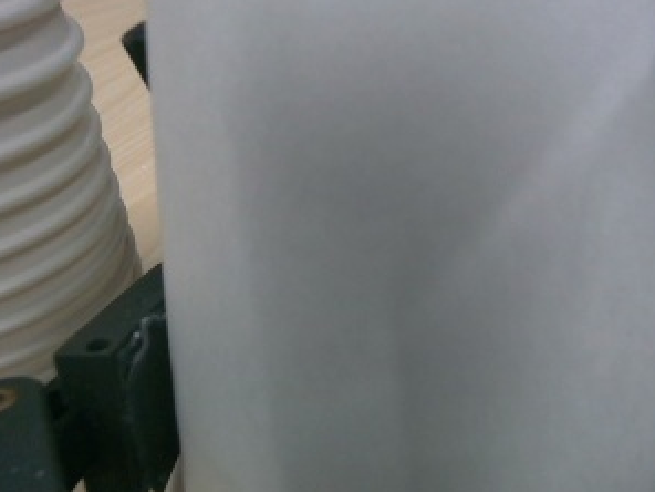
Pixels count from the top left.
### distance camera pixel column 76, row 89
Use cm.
13.5cm

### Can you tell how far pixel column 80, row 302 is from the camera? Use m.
0.155m

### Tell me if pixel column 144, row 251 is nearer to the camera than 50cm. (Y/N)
Y

